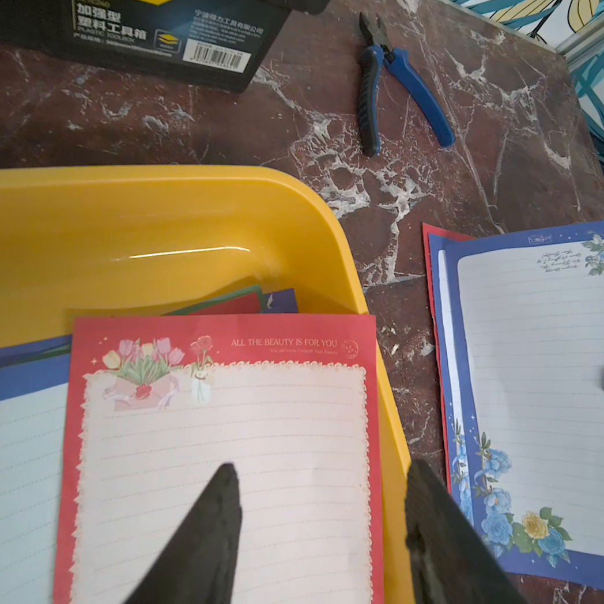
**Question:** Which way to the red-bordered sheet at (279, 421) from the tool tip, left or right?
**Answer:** left

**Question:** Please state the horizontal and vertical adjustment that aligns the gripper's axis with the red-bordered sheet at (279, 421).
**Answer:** 2.6 centimetres left / 10.1 centimetres down

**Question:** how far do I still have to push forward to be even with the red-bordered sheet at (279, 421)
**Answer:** ~10.4 centimetres

